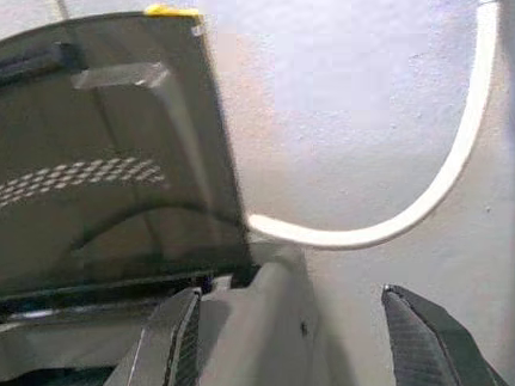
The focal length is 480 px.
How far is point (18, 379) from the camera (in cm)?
62.4
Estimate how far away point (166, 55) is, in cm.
46.5
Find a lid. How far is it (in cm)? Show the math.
Pixel: (65, 154)
Edge pixels: (39, 28), (91, 283)
Size in pixels = √((91 − 39)² + (283 − 28)²) = 260 px
True size ≈ 28.8 cm
Distance = focal length × true size / size in pixels = 480 × 28.8 / 260 = 53.2 cm
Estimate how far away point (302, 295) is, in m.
0.54
